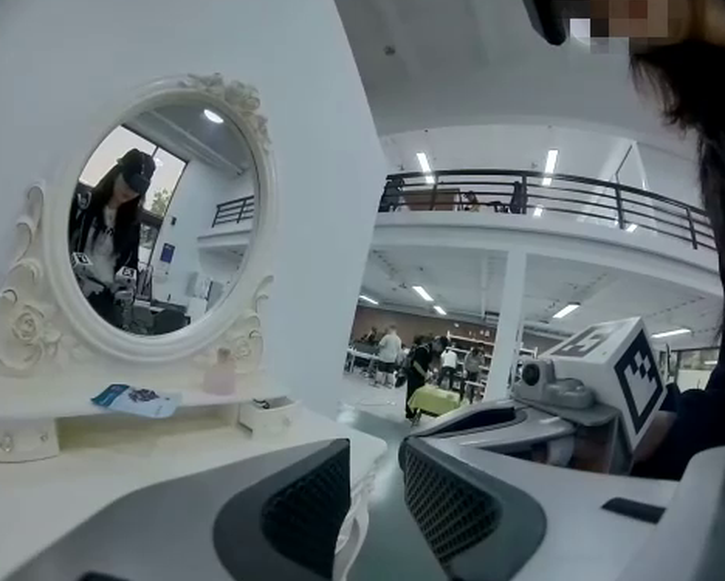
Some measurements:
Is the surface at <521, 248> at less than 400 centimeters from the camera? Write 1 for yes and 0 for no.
1
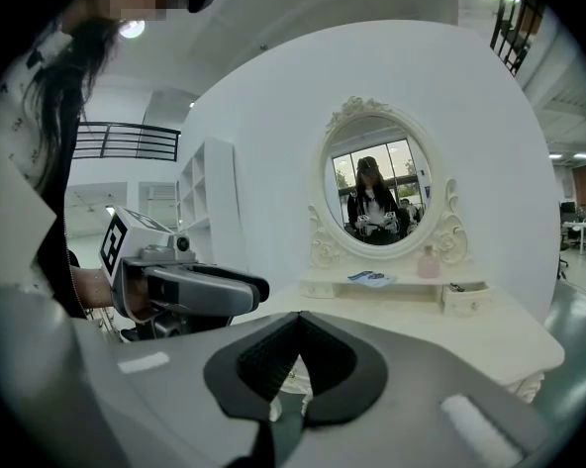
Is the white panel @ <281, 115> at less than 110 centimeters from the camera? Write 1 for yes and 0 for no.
1
